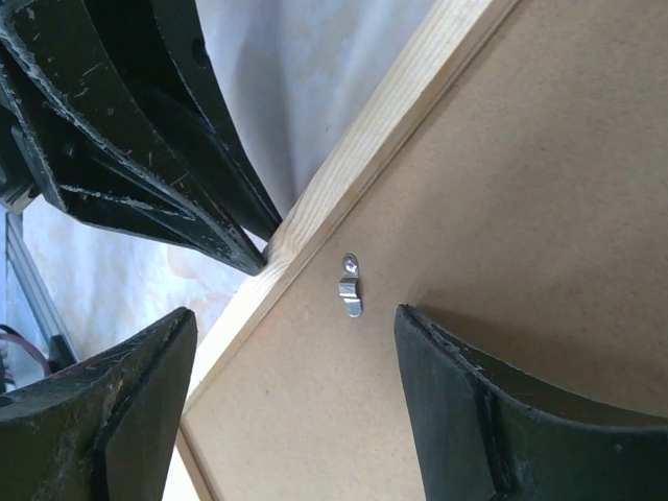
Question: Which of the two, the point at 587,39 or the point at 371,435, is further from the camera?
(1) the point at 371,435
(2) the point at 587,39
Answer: 1

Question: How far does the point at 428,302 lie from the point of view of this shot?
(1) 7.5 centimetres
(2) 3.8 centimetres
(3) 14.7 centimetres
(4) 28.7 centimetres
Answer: 3

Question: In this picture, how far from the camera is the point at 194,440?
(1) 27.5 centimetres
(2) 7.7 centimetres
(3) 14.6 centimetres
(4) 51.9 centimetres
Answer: 1

